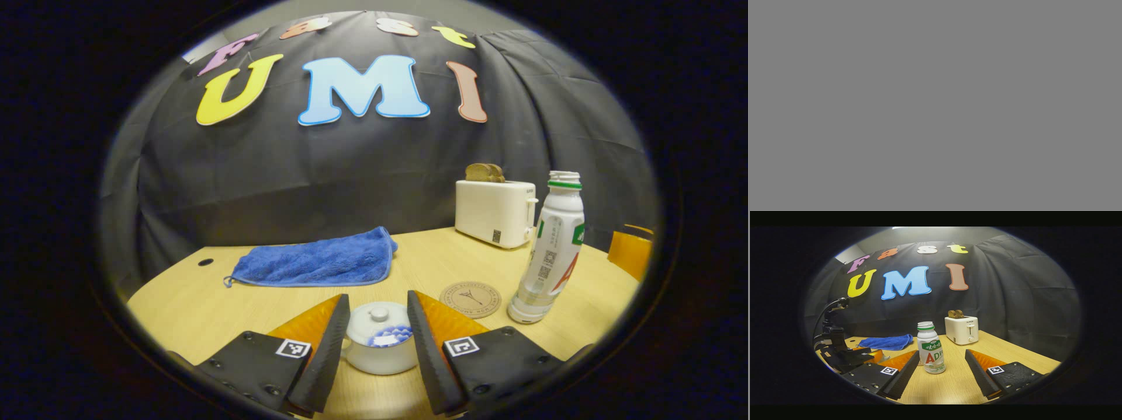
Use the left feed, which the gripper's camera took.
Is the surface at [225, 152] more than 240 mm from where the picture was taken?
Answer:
yep
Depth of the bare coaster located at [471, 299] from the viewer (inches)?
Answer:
about 9.4 in
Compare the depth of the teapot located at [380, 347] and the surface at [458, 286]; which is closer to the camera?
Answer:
the teapot located at [380, 347]
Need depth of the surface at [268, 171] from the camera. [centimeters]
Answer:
about 52.5 cm
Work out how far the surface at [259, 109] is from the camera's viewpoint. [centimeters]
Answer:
about 47.3 cm
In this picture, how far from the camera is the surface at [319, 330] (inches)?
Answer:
about 3.3 in
